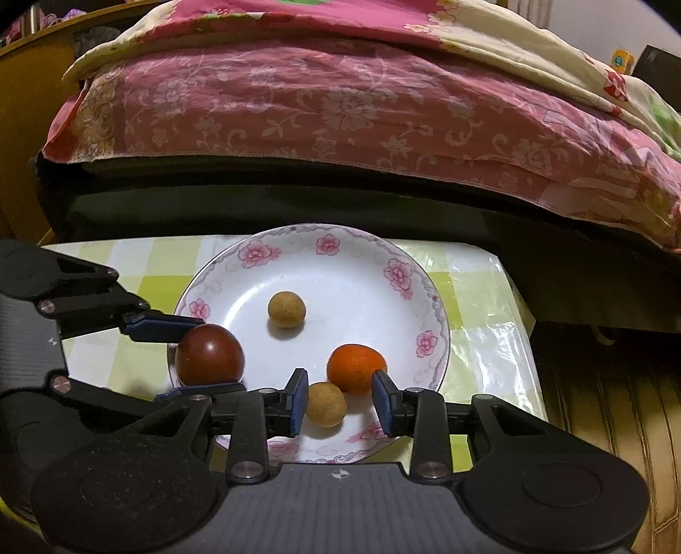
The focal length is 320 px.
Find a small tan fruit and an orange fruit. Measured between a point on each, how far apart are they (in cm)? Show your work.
Small tan fruit: pixel (326, 404), depth ≈ 16.3 cm
Orange fruit: pixel (357, 369), depth ≈ 17.3 cm
Offset in the image plane ≈ 2.4 cm
Depth offset = 17.3 − 16.3 = 1.0 cm
Total distance = √(offset in the image plane² + depth offset²) = √(2.4² + 1.0²) = 2.6 cm
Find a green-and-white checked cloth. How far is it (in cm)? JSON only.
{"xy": [480, 307], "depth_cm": 24.4}
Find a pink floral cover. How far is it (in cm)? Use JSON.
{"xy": [341, 107], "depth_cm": 21.9}
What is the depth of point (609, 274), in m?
0.29
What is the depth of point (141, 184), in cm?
26.7
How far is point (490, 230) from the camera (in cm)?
27.4
